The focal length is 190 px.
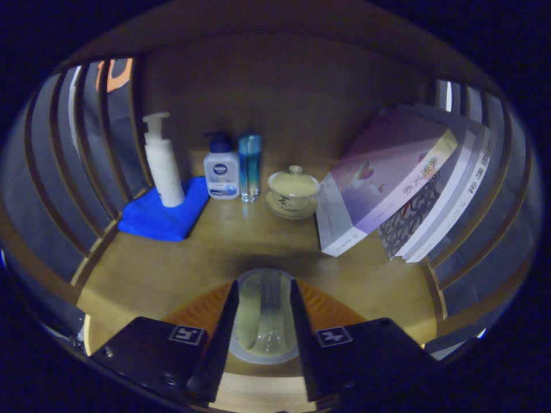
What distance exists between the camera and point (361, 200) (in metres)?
0.202

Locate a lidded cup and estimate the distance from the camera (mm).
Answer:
[293, 193], 257 mm

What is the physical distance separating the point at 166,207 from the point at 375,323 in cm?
31.0

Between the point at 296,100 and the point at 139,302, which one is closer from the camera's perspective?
the point at 139,302

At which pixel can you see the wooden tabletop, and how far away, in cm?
[154, 269], 18.8 cm

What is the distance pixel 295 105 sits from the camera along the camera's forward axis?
24.0 cm

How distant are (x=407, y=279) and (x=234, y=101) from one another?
1.321 feet

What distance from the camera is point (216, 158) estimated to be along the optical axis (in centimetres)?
25.9

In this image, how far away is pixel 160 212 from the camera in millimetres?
248

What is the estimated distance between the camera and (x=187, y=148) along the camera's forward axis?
0.975ft

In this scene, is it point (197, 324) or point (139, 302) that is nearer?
point (197, 324)

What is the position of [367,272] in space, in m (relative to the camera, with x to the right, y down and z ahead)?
(0.123, 0.100, 0.208)

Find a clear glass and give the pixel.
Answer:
(264, 321)

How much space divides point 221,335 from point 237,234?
191mm

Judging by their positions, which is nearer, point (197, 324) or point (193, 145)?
point (197, 324)

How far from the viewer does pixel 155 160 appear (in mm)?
229

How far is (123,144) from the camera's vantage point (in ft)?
0.749

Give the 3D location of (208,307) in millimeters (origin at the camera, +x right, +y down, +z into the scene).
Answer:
(-42, 74, 96)

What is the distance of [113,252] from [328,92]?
0.432 m

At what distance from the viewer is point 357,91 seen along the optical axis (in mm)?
208
